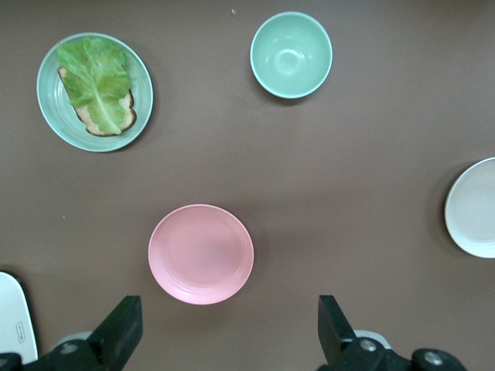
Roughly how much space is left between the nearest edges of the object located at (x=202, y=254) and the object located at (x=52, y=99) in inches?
5.8 inches
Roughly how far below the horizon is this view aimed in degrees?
82°
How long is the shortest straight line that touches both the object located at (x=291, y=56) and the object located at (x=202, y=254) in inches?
8.9 inches
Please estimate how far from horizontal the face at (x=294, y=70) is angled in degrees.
7°
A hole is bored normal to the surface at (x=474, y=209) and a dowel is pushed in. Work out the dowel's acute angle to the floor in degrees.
87°
